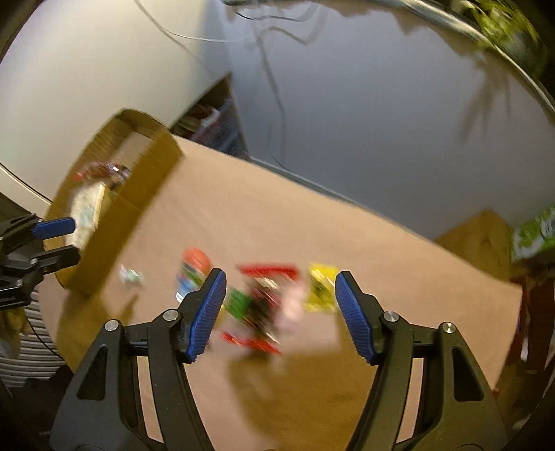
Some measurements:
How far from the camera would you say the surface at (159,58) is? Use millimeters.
329 mm
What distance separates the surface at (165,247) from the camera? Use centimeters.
22.4 cm
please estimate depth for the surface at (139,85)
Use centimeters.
33.1 cm
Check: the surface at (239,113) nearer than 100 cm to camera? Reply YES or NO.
YES
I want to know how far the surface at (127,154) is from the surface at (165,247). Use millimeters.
194 mm
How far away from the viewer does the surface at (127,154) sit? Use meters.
0.281 m
